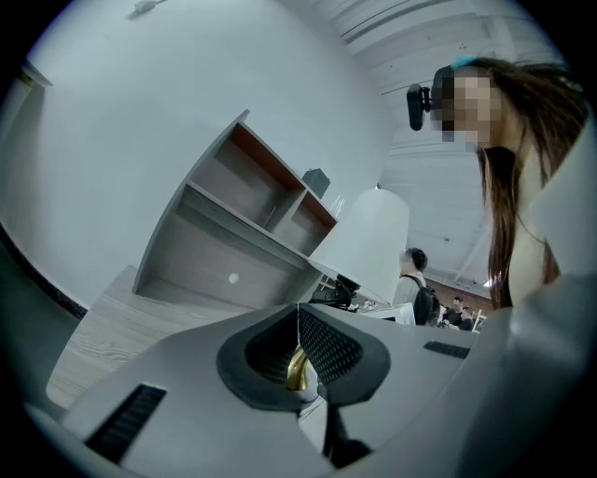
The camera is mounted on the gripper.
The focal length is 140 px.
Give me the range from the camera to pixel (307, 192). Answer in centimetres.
around 49.4 centimeters
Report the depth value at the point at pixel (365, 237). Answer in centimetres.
around 18.3 centimeters
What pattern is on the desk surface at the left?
It has a light wood-grain pattern.
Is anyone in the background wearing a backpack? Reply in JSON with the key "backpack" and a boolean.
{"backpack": true}
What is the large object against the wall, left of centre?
It is a shelving unit with open compartments.
